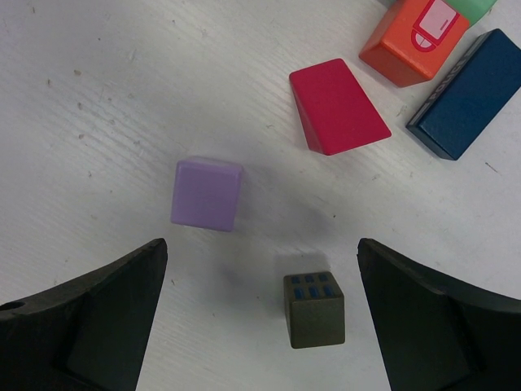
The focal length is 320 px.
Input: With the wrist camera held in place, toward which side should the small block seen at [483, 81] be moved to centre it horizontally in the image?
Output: left
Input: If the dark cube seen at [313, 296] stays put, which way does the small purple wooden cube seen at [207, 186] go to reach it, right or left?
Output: right
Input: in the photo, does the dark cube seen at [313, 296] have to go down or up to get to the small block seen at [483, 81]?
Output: up
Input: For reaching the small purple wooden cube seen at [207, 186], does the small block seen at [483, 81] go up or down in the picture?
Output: down
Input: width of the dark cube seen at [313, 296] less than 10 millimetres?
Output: no
